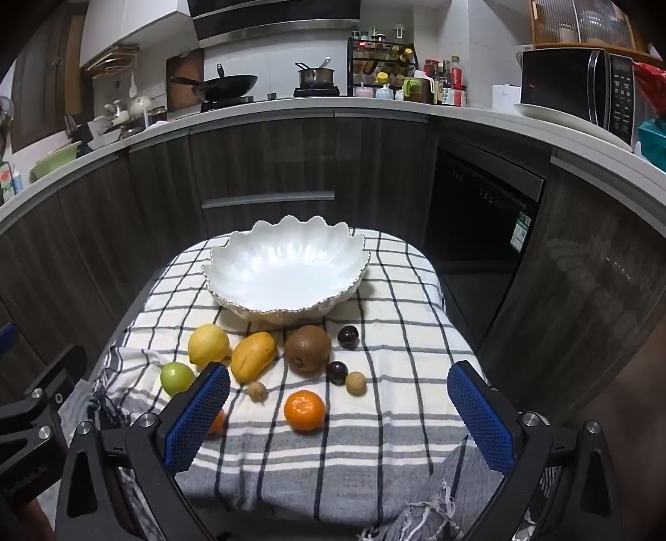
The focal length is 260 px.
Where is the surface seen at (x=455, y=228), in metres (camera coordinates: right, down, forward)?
(0.412, -0.148, 0.818)

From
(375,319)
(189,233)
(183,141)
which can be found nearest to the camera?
(375,319)

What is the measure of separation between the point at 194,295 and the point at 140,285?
95.4 cm

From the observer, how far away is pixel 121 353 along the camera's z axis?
314 millimetres

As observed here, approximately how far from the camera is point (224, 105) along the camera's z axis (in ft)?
3.267

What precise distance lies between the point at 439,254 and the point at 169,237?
1.247m

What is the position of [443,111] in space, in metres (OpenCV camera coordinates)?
(0.371, -0.552, 0.731)

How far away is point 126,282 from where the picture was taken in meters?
0.966

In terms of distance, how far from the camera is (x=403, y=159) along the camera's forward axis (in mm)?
962

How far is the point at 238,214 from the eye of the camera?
1.089 metres

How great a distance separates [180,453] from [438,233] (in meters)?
1.045

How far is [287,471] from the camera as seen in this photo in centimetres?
21.3

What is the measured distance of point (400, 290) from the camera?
460 millimetres

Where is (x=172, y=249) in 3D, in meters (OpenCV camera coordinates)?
(-0.820, -0.120, 1.174)

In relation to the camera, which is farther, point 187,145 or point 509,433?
point 187,145

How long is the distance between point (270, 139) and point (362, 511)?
107.9 cm

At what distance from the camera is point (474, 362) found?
32.3 centimetres

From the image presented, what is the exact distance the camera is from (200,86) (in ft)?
2.855

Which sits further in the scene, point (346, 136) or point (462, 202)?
point (346, 136)

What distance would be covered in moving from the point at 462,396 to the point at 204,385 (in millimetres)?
102

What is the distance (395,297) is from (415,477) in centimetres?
29.5

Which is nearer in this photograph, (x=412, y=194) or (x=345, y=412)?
(x=345, y=412)

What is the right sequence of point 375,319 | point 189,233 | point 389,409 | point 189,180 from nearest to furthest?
point 389,409, point 375,319, point 189,180, point 189,233
